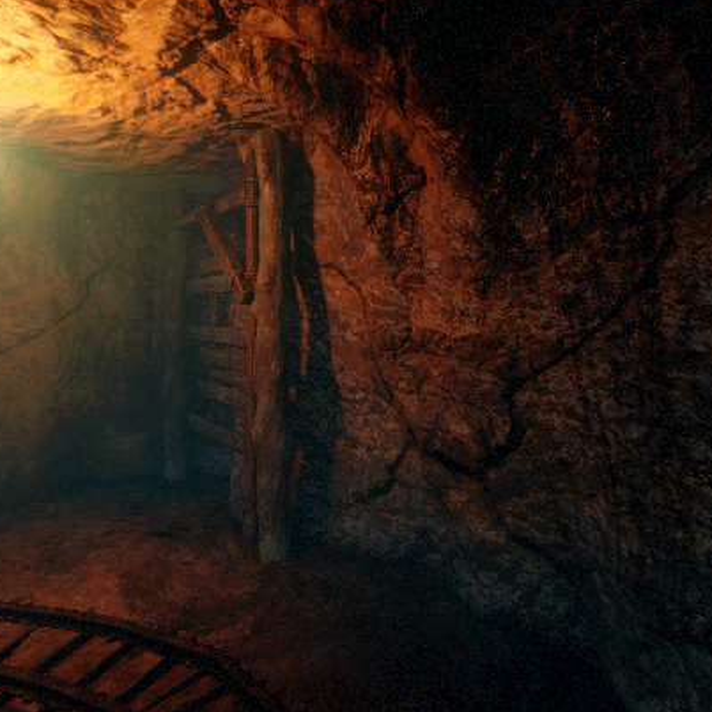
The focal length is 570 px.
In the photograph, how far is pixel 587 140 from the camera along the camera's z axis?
3538 millimetres

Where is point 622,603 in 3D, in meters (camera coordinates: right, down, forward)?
(1.73, 1.58, 3.96)

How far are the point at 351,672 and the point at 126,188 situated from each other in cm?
734

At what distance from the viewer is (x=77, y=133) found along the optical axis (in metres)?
5.74

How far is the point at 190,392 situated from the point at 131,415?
956 mm

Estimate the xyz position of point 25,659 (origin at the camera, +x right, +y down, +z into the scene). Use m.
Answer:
(-2.40, 2.17, 4.33)

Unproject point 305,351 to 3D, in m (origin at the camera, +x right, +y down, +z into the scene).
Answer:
(-0.61, -0.08, 6.83)

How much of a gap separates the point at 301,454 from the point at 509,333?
3.42 metres

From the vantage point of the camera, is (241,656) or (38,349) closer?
(241,656)

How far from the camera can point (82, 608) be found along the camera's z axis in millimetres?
5001

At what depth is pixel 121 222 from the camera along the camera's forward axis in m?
8.61

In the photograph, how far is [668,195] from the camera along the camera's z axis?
3188 mm

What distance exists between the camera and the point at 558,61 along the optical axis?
11.2 ft

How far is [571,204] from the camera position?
3.74 meters

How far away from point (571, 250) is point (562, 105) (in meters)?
0.95

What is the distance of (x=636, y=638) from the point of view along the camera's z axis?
3.88 m

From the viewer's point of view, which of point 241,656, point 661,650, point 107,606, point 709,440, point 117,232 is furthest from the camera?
point 117,232

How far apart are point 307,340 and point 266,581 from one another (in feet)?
8.48

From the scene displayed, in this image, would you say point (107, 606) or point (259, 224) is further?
point (259, 224)

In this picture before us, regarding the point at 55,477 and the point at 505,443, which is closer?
the point at 505,443

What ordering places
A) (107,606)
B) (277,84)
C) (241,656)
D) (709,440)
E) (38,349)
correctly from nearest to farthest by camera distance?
(709,440) → (277,84) → (241,656) → (107,606) → (38,349)

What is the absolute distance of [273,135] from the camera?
5789mm

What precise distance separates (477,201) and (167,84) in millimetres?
2851
